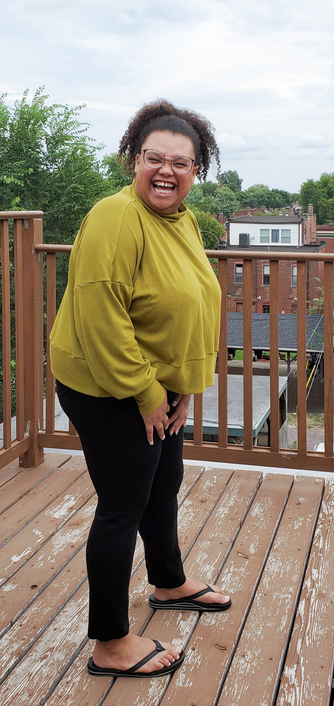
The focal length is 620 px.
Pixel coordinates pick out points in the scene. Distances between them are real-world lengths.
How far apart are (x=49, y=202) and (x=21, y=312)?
51.7 ft

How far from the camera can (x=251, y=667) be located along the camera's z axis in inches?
62.5

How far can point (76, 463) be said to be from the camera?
2951mm

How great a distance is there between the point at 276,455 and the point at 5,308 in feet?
4.46

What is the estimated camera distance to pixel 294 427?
26282 mm

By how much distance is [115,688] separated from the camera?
59.9 inches

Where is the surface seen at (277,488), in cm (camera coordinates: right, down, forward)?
(48, 59, 270)

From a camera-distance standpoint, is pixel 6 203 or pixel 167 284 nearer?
pixel 167 284

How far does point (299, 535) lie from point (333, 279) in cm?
117

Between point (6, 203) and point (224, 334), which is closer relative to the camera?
point (224, 334)

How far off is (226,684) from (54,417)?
1.71 metres

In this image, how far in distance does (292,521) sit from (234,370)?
1842 cm

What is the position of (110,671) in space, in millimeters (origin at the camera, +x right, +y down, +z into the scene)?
(-141, 799, 1556)

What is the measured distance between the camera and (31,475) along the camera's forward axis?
2.82 metres

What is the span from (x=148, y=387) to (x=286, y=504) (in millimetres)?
1402

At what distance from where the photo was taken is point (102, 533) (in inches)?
57.7

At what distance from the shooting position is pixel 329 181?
63.3 m

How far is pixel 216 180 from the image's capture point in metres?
1.69

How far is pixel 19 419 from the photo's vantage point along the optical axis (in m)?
2.80

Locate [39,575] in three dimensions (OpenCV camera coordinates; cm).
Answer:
(-41, 72, 202)

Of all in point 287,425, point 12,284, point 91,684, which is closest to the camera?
point 91,684

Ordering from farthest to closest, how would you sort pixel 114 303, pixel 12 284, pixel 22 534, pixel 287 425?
pixel 12 284 > pixel 287 425 > pixel 22 534 > pixel 114 303
